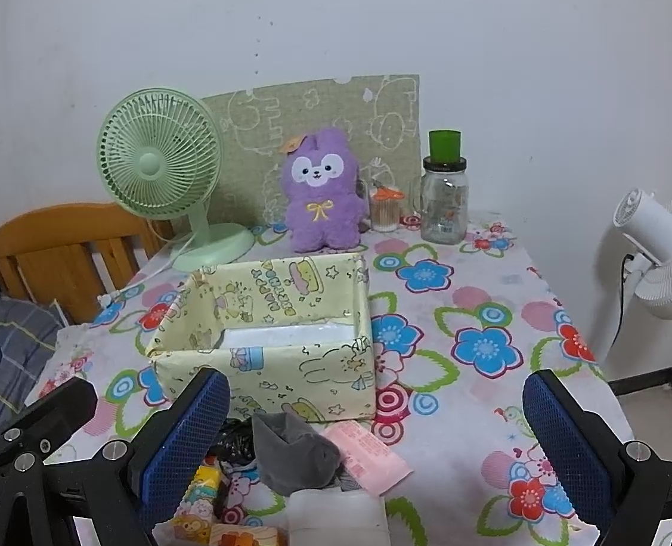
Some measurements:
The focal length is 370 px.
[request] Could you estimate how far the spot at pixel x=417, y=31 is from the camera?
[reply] 0.549 m
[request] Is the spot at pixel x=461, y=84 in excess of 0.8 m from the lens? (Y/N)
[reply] N
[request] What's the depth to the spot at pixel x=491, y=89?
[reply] 0.585 m
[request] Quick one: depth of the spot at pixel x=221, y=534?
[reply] 0.210 m
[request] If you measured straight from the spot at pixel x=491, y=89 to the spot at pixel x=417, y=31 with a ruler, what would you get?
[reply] 0.177 m
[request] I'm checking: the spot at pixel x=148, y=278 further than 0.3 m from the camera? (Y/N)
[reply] Y
